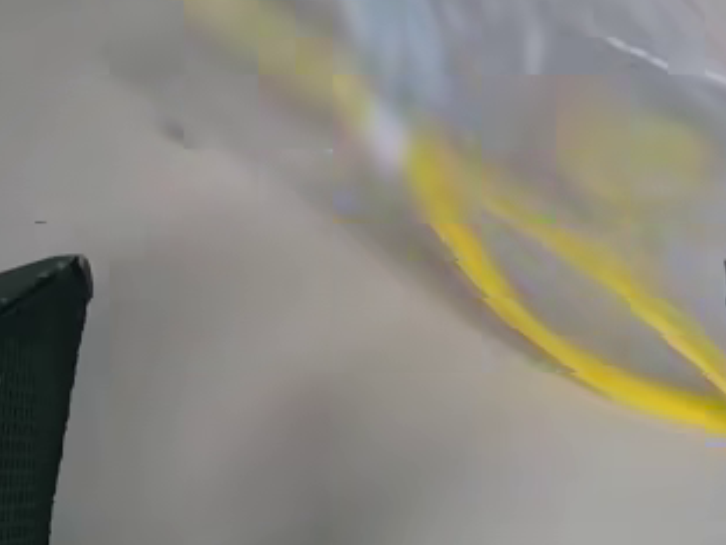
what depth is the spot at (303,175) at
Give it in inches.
8.6 inches
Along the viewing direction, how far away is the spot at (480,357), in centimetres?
21.7 centimetres
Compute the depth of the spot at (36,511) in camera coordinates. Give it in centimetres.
8.4 centimetres
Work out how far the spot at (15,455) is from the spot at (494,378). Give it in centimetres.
15.0 centimetres
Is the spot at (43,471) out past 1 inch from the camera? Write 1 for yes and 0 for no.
1
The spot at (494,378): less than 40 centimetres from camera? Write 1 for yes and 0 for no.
1
